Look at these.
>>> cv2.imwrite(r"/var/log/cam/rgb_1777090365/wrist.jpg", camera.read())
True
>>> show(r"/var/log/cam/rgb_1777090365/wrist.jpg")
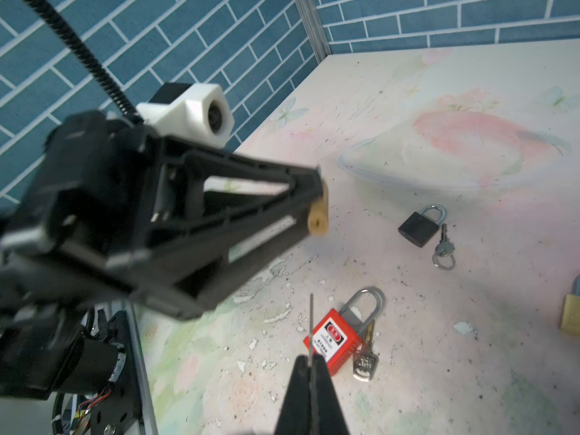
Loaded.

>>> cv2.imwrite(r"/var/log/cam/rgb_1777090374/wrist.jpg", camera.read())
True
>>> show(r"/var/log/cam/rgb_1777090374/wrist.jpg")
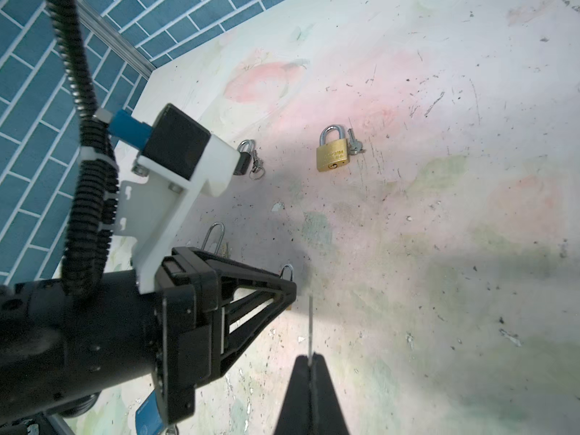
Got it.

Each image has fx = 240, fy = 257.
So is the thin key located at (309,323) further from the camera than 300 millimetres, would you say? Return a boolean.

false

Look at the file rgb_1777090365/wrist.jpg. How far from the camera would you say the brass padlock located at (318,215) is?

133 millimetres

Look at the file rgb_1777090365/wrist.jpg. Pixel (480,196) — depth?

258 millimetres

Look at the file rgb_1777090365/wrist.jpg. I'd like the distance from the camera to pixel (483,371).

179 millimetres

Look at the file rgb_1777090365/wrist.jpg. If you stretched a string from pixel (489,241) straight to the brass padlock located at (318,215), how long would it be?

207 millimetres

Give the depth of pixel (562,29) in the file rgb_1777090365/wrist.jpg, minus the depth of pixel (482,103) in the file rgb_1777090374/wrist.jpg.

136 millimetres

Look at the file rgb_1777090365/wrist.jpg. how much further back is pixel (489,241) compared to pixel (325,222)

93 millimetres

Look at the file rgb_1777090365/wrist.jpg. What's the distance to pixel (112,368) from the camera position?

364 millimetres

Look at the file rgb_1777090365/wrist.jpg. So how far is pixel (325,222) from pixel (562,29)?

504 millimetres

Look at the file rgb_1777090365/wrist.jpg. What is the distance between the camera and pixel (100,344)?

369 millimetres

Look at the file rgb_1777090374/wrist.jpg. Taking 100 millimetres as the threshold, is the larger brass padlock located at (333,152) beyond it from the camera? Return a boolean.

true

